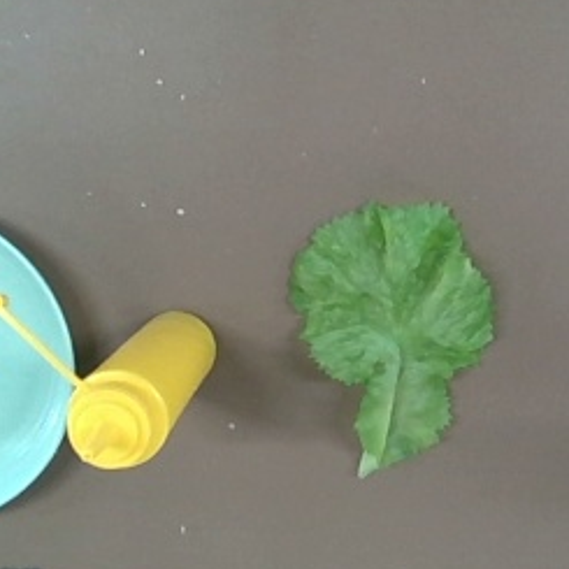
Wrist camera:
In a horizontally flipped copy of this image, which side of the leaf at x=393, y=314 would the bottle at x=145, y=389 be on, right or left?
Right
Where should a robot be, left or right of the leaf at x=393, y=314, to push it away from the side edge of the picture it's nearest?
Right
